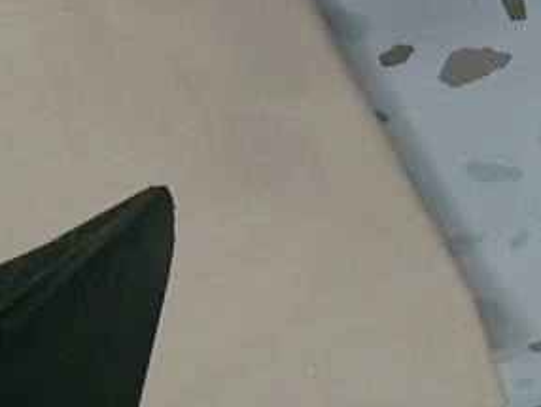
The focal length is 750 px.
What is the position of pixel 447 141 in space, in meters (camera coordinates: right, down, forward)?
(0.055, -0.019, 0.229)

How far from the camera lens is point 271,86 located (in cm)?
22.1

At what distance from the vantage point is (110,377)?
4.80 inches

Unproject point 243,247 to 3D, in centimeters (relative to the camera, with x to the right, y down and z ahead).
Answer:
(-0.9, 1.4, 26.1)

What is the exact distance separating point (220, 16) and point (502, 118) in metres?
0.090

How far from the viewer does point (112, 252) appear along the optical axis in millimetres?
120

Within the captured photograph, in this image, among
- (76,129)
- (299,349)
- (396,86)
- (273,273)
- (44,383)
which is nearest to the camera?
(44,383)

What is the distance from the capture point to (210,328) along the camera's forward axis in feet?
0.945

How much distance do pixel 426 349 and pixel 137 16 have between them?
0.158 m

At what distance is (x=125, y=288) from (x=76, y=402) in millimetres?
22

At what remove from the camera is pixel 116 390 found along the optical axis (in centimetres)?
12.5

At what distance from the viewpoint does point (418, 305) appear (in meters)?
0.266

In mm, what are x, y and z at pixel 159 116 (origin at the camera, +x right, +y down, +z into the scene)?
(-33, -27, 232)

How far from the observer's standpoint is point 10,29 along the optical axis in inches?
8.67

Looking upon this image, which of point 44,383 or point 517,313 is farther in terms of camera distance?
point 517,313

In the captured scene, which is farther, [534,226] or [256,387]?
[256,387]

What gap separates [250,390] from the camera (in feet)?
1.013

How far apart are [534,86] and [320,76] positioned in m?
0.064

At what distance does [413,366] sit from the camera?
0.935 feet

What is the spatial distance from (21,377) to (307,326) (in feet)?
0.638

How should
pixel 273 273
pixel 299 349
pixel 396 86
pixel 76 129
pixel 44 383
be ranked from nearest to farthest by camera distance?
pixel 44 383 < pixel 396 86 < pixel 76 129 < pixel 273 273 < pixel 299 349

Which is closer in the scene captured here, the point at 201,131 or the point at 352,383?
the point at 201,131

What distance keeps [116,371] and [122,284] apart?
0.044 ft
